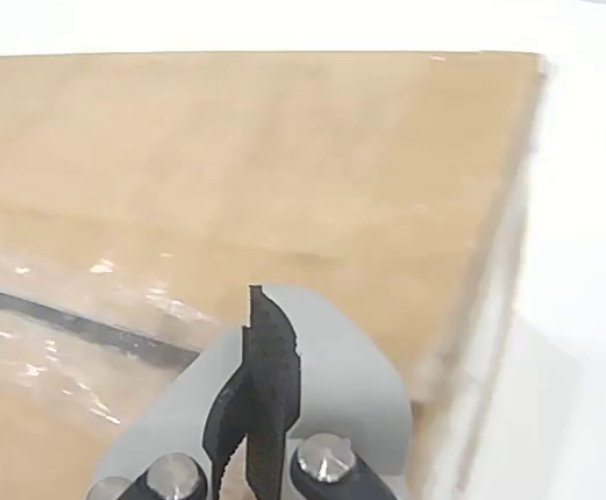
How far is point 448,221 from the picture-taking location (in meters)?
0.15

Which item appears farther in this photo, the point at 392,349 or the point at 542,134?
the point at 542,134

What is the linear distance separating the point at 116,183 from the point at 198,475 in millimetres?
145

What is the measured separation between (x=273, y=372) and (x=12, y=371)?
10.8cm

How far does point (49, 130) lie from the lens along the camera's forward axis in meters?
0.23

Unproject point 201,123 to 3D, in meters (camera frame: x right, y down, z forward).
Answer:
(-0.038, -0.045, 0.206)

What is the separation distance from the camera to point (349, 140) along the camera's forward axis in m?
0.18

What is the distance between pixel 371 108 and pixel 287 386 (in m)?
0.11

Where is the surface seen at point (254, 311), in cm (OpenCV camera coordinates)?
(-1.2, 1.3, 11.9)

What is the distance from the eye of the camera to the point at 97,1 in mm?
622

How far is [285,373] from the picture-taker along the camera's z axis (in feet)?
0.34

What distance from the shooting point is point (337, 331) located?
108 mm

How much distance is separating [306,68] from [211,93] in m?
0.04

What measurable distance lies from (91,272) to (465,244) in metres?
0.12

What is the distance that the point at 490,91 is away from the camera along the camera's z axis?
174mm

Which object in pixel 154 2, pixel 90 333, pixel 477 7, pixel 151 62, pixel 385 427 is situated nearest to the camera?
pixel 385 427

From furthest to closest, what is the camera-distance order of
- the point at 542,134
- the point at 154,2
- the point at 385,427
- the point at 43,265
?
the point at 154,2, the point at 542,134, the point at 43,265, the point at 385,427

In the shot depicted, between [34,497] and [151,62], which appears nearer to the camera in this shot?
[34,497]

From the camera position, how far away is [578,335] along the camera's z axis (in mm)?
290

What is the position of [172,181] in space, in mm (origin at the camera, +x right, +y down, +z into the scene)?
(-47, -23, 195)

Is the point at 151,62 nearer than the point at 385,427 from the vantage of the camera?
No

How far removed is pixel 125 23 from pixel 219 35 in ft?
0.42

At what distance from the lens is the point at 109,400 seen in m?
0.15
